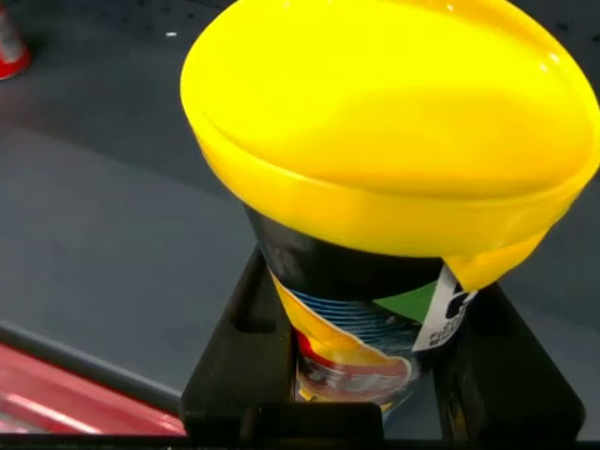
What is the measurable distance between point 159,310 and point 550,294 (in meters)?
0.262

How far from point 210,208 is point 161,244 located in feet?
0.140

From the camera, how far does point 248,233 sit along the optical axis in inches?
11.48

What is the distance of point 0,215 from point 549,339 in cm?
37.4

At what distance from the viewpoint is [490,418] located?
0.207 feet

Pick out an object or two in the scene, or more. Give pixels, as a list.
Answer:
- dark can [388,149]

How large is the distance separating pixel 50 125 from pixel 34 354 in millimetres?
189

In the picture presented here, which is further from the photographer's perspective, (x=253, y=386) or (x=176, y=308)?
(x=176, y=308)

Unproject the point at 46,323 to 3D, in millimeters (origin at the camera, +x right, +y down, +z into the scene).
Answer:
(-144, 56, 246)

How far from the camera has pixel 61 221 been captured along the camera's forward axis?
0.946ft

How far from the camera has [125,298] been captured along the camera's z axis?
0.847ft

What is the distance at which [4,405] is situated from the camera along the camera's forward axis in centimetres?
24.1

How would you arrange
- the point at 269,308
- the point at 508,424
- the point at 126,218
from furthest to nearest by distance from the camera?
the point at 126,218
the point at 269,308
the point at 508,424

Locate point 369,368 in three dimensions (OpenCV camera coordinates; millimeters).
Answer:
(13, 27, 77)

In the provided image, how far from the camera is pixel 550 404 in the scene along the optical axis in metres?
0.064

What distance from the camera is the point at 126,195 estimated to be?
305 millimetres

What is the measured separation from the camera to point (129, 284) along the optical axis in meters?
0.263

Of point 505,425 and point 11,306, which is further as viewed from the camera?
point 11,306
